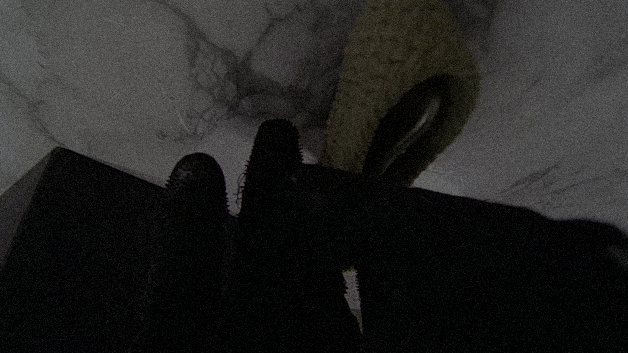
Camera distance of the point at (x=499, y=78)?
4.7 in
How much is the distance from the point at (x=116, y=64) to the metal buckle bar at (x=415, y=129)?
4.3 in
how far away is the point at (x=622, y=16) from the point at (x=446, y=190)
4.9 in
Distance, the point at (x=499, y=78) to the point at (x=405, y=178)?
2.2 in
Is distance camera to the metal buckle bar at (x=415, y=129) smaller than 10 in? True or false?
true
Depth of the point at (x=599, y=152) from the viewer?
6.4 in
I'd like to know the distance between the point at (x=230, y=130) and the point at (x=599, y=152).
7.5 in
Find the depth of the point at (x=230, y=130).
6.0 in
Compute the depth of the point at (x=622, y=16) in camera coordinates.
3.8 in
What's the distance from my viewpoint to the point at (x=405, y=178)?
4.5 in
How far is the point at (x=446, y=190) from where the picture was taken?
8.0 in
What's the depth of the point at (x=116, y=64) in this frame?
4.6 in
